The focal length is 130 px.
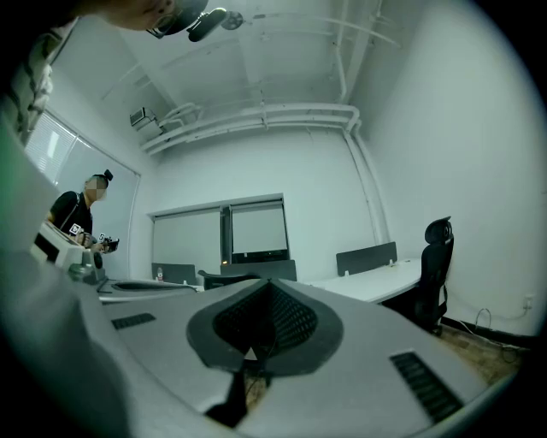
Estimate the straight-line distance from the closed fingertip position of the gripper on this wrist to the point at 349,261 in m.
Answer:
1.422

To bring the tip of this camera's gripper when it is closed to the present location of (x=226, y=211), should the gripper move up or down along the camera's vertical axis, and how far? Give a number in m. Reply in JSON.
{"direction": "up", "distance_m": 0.124}

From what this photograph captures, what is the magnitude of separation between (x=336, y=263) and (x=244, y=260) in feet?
3.574

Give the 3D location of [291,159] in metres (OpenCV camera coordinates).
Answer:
(0.271, -0.772, 1.650)

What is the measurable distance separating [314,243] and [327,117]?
68.31 inches

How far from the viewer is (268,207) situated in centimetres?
169.5

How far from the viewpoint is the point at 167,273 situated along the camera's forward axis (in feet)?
4.363

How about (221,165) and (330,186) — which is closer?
(330,186)

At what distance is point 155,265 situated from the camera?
4.450 feet

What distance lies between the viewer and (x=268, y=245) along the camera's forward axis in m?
1.580

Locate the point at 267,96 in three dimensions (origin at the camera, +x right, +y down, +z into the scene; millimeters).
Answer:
(-69, -1826, 1542)

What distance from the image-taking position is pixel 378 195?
4.697 feet

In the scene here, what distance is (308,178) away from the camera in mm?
1569

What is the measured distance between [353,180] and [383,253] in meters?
0.982

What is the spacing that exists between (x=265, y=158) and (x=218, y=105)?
1.147m

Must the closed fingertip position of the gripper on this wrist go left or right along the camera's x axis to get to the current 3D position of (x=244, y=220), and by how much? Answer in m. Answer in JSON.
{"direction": "left", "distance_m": 0.343}

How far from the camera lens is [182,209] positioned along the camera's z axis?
1636 mm

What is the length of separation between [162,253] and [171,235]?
12.71 inches

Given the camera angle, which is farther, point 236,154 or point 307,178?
point 236,154

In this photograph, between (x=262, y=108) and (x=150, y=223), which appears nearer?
(x=262, y=108)

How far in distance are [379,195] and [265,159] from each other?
160.6 centimetres

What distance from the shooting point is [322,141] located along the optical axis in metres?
1.712

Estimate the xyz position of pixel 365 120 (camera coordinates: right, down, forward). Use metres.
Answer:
(1.471, -1.520, 1.488)

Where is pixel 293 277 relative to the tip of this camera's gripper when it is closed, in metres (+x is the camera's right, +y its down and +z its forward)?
(0.227, 0.557, 1.118)

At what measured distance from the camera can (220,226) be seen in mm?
1633
